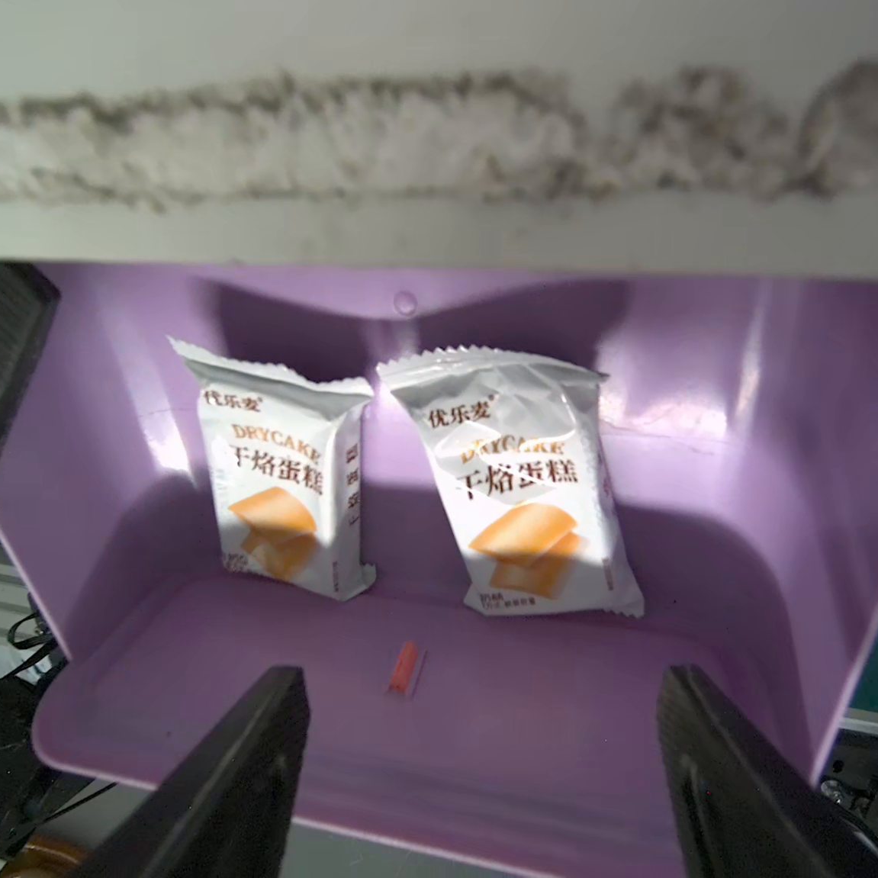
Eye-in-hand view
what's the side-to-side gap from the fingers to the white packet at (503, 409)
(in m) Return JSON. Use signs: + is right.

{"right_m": 0.011}

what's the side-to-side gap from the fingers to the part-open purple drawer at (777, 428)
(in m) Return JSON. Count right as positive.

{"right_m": 0.085}

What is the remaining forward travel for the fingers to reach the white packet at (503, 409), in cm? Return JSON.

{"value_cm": 6.5}

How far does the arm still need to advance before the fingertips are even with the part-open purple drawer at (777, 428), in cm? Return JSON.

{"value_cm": 6.0}

